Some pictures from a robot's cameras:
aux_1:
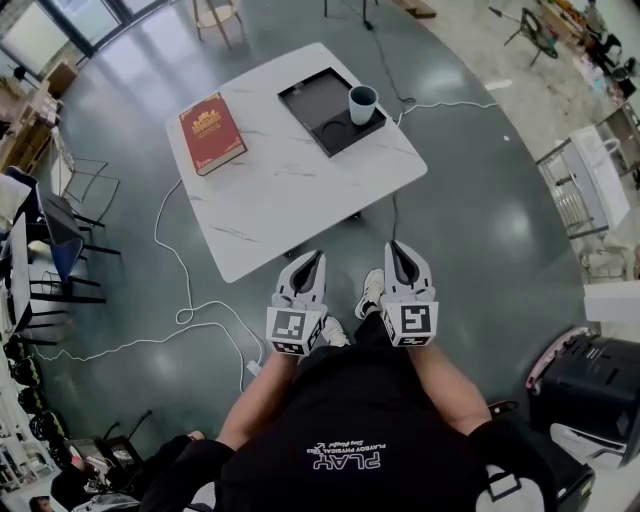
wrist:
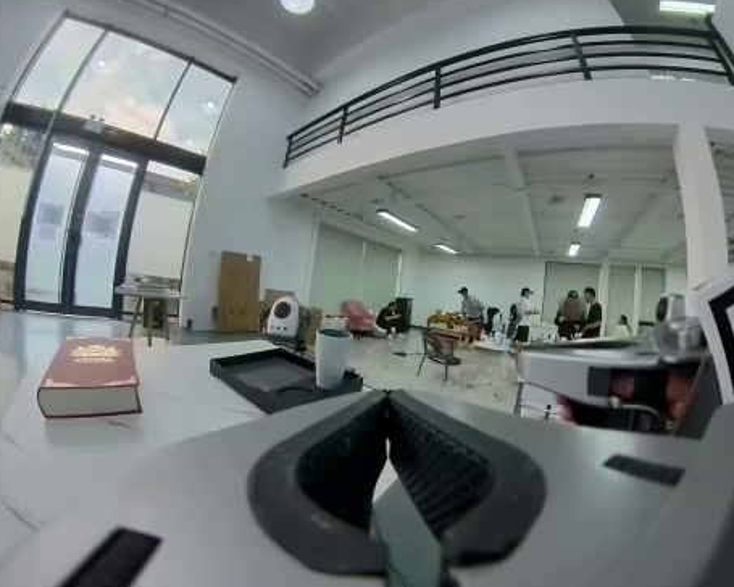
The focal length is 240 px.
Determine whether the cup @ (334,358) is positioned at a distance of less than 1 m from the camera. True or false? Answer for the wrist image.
true

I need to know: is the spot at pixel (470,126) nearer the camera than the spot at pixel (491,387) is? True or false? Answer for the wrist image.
true

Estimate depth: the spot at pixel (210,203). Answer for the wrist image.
3.37 m

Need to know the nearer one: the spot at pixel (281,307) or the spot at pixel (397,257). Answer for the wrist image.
the spot at pixel (281,307)

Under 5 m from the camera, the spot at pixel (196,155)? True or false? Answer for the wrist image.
true

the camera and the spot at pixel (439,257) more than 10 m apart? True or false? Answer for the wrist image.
false

